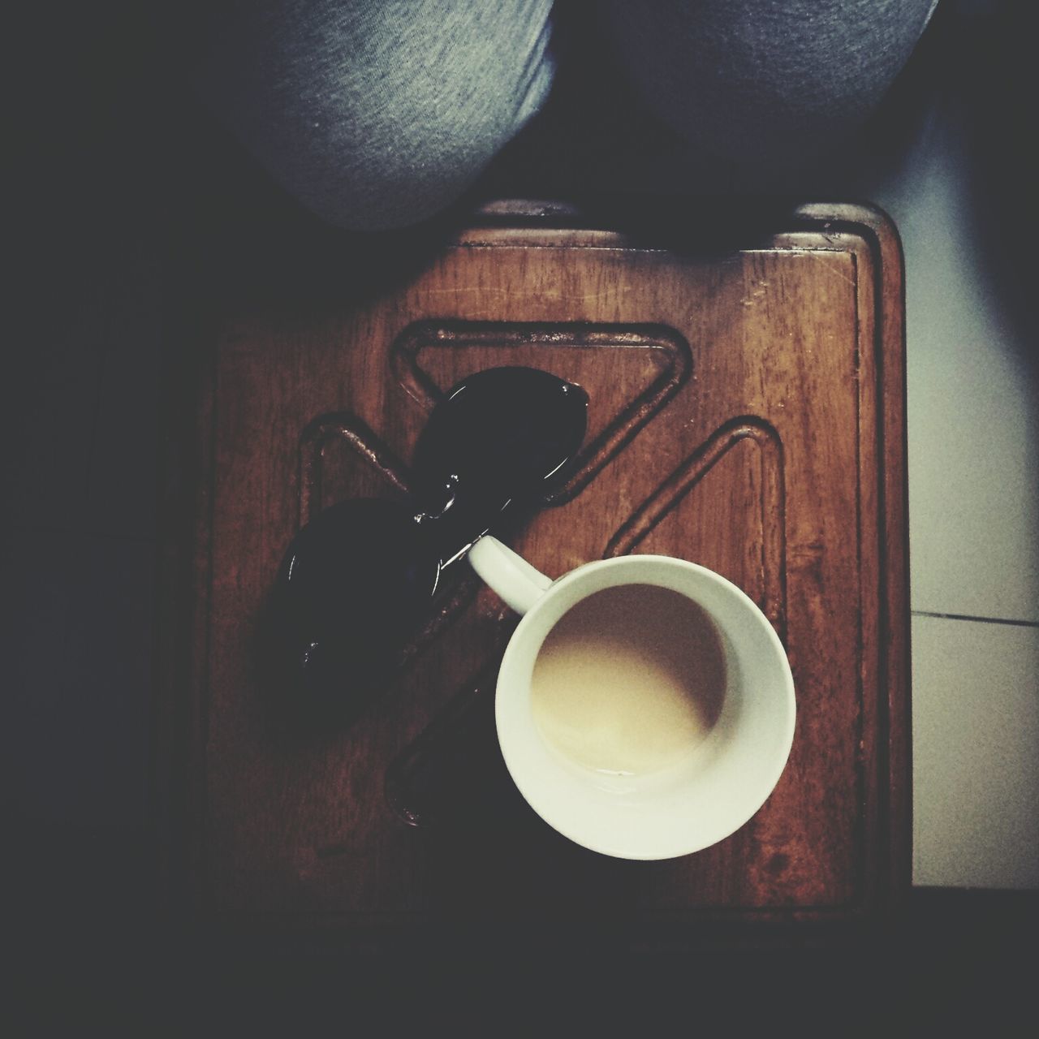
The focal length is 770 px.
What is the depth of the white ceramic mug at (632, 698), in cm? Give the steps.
Edges: (494, 698), (796, 698)
True size ≈ 13.9 cm
Size in the image = 796 − 494 = 302 px
Distance = focal length × true size / size in the image = 770 × 13.9 / 302 = 35.4 cm
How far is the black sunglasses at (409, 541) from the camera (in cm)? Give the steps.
Edges: (550, 374), (270, 681)
True size ≈ 23.0 cm
Size in the image = √((550 − 270)² + (681 − 374)²) = 416 px
Distance = focal length × true size / size in the image = 770 × 23.0 / 416 = 42.6 cm
